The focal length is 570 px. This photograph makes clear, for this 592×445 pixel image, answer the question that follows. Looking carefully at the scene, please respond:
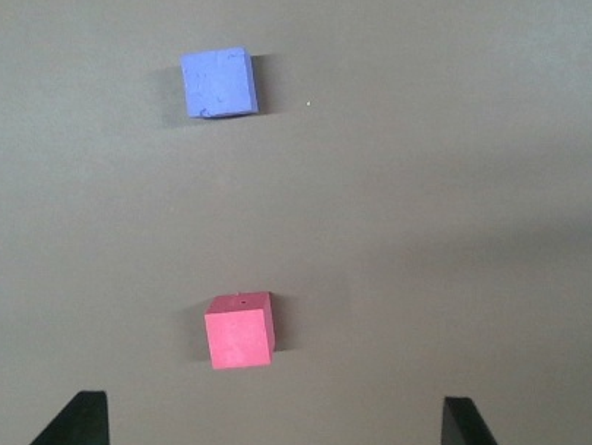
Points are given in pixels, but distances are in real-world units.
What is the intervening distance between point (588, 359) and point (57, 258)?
59.5 centimetres

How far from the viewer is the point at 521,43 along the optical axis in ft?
1.863

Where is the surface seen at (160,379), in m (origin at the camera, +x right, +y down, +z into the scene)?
(-0.153, 0.177, 0.643)

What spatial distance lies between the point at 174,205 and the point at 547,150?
399 mm

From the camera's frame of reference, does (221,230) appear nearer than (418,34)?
No

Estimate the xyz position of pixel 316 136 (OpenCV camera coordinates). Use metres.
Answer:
(0.022, -0.090, 0.593)

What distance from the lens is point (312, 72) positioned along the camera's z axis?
0.582 m

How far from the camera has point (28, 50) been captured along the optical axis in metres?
0.589

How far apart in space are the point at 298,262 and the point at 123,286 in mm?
195

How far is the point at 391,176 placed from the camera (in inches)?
23.45

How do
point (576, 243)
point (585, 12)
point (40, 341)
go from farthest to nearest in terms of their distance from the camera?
point (40, 341) > point (576, 243) > point (585, 12)

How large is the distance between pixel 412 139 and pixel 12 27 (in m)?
0.430

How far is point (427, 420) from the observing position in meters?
0.637

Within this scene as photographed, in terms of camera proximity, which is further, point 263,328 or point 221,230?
point 221,230

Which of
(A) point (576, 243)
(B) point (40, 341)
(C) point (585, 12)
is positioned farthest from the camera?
(B) point (40, 341)

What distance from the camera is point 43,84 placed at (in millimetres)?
594

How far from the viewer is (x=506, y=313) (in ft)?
2.014

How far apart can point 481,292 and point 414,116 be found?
0.667ft

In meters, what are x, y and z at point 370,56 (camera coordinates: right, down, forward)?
(0.077, -0.170, 0.577)

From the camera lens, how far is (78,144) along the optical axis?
0.603 m

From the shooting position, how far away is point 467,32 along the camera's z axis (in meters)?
0.568

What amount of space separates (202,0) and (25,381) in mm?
463

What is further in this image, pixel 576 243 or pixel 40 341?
pixel 40 341
